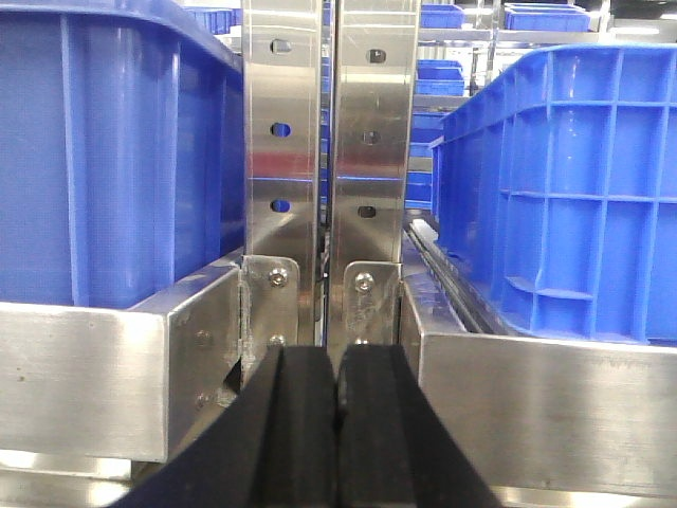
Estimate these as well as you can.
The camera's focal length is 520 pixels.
If you stretched a string from the blue bin near (107, 148) straight to pixel (178, 437), how long would it be? 0.152 m.
At what distance from the camera does the blue bin near (107, 148) appear? 0.273 m.
what is distance of pixel (391, 440) to the camera 0.079 m.
how far between pixel (607, 142) and pixel (560, 178) 0.030 m.
Quick one: pixel (222, 211) or pixel (607, 142), which is farther out from the camera? Pixel (222, 211).
